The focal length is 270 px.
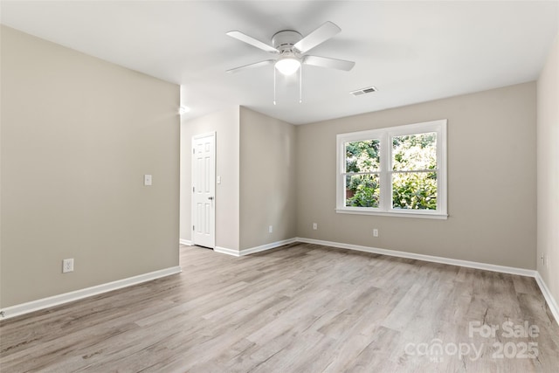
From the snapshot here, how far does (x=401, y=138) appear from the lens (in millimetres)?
4555

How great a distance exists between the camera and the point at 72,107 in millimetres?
2709

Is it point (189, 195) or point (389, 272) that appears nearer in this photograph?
point (389, 272)

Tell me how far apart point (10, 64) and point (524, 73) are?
5356mm

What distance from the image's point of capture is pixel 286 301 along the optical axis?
2654 millimetres

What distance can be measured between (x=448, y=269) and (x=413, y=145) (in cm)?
196

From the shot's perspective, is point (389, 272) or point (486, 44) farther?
point (389, 272)

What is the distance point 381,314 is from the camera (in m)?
2.41

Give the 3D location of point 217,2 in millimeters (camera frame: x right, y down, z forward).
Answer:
(-462, -1383, 2023)

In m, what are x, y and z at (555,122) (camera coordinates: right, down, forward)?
(2.55, -0.59, 2.50)

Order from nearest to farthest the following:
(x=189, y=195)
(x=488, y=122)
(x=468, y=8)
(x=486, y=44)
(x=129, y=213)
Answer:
(x=468, y=8)
(x=486, y=44)
(x=129, y=213)
(x=488, y=122)
(x=189, y=195)

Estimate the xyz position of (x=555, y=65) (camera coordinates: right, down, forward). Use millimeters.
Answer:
(2551, -1124, 2496)

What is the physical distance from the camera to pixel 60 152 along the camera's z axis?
2623mm

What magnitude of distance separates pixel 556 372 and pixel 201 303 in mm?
2632

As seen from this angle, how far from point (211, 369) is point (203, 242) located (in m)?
3.59

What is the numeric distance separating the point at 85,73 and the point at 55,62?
0.24 metres

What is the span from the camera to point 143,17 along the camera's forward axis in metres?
2.22

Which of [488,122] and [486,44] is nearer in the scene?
[486,44]

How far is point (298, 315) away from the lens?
7.75ft

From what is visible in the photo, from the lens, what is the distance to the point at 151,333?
206 cm

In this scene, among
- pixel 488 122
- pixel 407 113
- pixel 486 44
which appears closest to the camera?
pixel 486 44

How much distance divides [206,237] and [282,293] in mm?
2577

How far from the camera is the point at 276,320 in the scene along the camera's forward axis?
2281 millimetres
